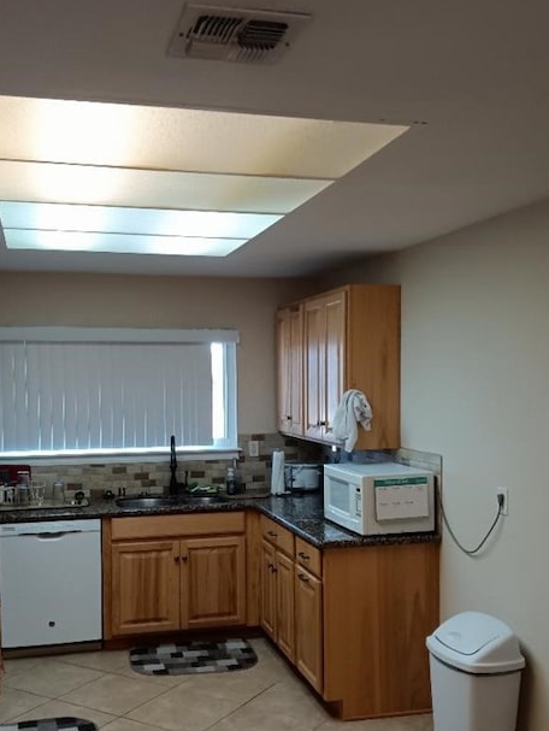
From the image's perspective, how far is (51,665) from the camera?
4418 mm

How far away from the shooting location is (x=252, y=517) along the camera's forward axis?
4880 millimetres

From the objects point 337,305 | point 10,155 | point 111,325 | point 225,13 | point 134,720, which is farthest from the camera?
point 111,325

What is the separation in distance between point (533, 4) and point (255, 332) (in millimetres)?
4062

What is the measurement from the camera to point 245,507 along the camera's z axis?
4875 millimetres

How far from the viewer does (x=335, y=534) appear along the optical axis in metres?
3.86

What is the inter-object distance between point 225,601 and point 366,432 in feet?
4.91

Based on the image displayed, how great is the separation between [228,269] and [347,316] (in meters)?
1.11

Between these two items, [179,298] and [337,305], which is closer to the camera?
[337,305]

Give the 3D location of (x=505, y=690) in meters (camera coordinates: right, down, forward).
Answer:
(0.91, 1.28, 3.04)

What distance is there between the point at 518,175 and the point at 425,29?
123cm

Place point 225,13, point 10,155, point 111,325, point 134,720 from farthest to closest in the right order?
1. point 111,325
2. point 134,720
3. point 10,155
4. point 225,13

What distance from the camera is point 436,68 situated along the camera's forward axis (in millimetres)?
1854

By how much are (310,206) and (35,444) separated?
2.79 metres

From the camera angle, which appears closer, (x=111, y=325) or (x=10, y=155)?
(x=10, y=155)

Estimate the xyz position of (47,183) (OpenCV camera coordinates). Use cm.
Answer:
(-83, -66, 288)

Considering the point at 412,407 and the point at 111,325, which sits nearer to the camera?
the point at 412,407

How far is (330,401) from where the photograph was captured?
450 centimetres

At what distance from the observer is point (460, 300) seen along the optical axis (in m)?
3.70

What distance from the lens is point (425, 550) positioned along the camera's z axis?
3.84m

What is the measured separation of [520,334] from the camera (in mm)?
3226

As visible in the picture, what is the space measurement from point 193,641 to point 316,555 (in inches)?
58.9

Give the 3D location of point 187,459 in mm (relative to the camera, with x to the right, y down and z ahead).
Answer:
(-605, 652, 5379)
